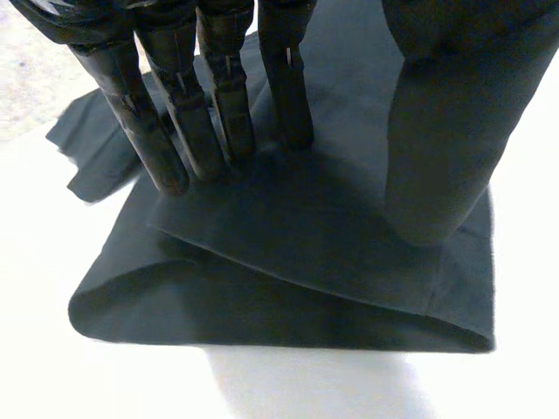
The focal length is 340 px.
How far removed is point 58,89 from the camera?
0.634 meters

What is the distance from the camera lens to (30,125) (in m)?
0.636

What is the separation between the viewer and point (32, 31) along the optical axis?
0.583m

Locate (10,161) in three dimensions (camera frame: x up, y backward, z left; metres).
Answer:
(0.074, -0.487, 0.386)

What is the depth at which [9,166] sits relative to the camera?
0.471 meters

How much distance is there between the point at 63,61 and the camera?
620mm

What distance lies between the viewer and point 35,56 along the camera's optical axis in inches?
23.57

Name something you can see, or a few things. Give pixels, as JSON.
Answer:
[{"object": "cloth", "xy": [306, 236]}]

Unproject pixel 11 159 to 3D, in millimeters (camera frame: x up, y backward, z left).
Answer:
(77, -493, 390)

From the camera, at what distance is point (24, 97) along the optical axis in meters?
0.614

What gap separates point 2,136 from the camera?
0.623 meters
